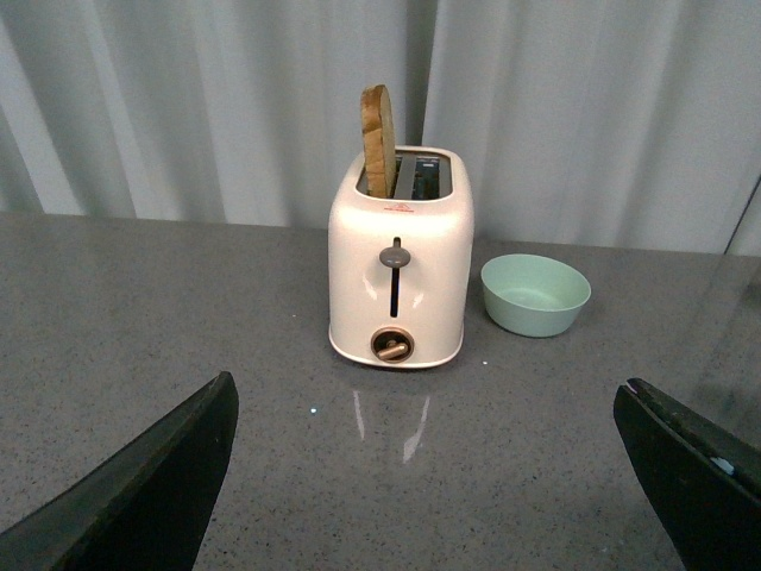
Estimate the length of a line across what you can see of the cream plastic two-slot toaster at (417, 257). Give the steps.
Actual size ≈ 11.9 cm
Edges: (329, 257), (470, 257)
Size in the image = 470 − 329 = 141 px
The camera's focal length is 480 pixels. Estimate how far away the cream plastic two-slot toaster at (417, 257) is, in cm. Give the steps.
Distance = focal length × actual size / size in the image = 480 × 11.9 / 141 = 40.5 cm
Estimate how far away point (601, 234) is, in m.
0.72
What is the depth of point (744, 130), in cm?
60.6
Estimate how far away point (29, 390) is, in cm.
43.2
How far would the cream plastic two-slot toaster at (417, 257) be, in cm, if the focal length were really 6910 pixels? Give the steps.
Distance = focal length × actual size / size in the image = 6910 × 11.9 / 141 = 583.2 cm
